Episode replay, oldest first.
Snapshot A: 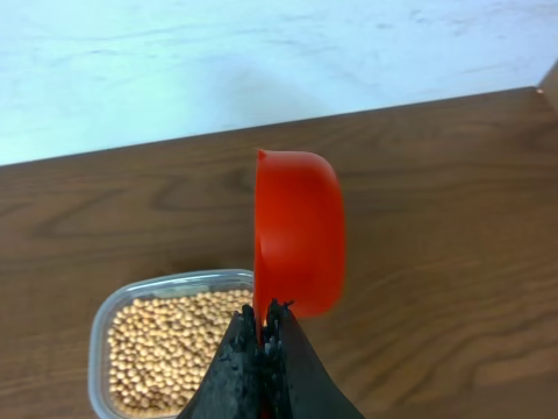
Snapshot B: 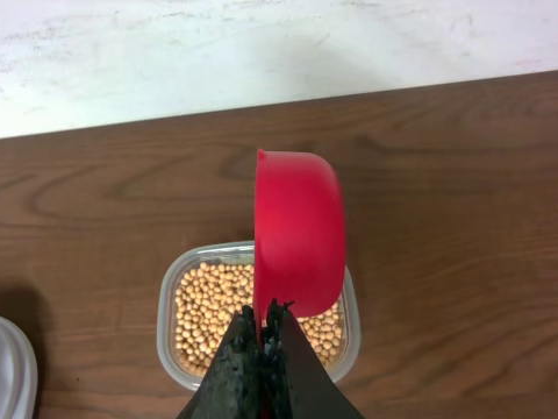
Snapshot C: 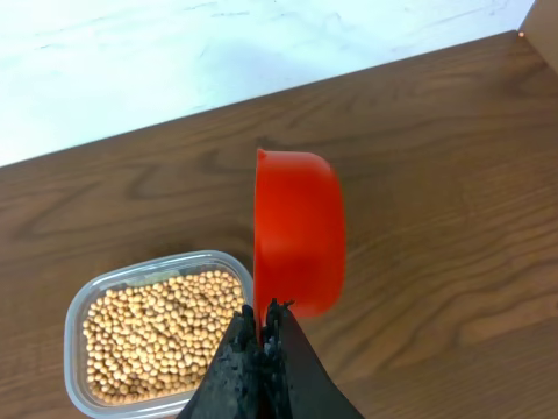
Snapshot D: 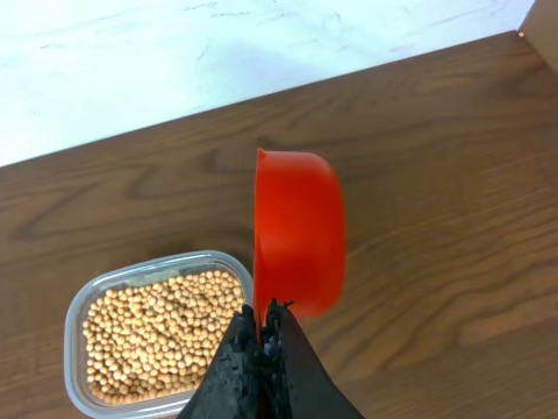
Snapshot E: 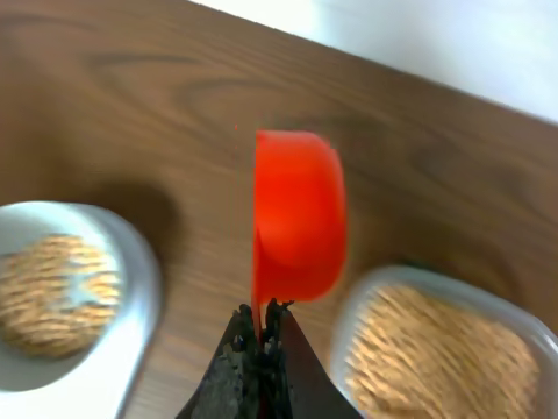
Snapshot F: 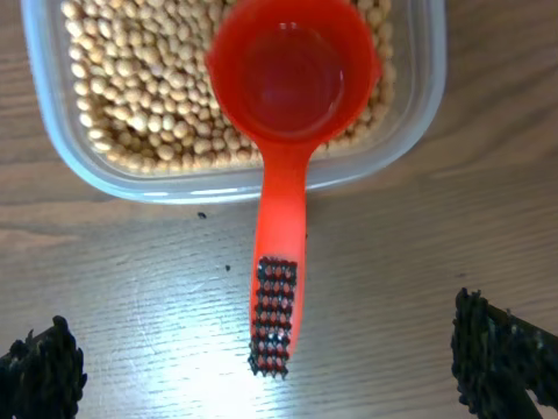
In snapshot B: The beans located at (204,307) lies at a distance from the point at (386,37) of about 348 mm.
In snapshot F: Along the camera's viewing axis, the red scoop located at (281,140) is 150 mm out.
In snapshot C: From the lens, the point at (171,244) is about 406 mm away.
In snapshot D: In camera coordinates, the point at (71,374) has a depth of 283 mm.
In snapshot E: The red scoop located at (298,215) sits 117 mm from the camera.
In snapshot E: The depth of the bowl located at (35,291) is 264 mm.
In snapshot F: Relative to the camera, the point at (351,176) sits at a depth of 160 mm.
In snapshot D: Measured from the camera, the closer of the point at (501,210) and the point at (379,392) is the point at (379,392).
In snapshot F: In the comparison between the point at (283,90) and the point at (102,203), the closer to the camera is the point at (283,90).
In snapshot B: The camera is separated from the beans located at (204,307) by 320 mm.
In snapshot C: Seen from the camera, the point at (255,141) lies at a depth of 469 mm.
